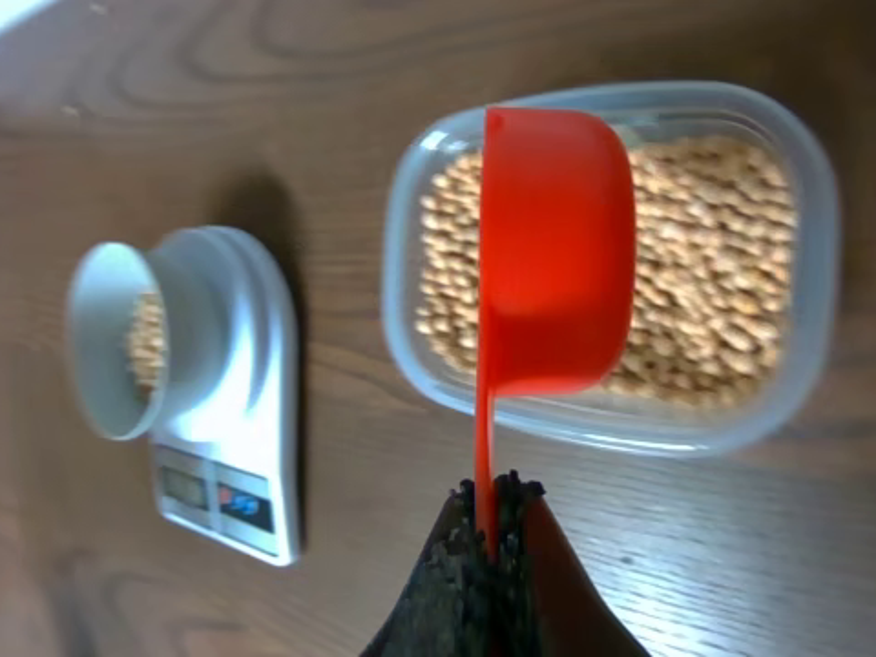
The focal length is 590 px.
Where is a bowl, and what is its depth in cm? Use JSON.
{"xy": [121, 272], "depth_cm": 38.2}
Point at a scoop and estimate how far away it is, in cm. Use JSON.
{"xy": [575, 298], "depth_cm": 10.0}
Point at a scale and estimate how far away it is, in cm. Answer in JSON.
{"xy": [225, 444], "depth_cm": 39.8}
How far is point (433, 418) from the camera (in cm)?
32.9
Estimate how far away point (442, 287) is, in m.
0.249
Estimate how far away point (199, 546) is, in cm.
46.0
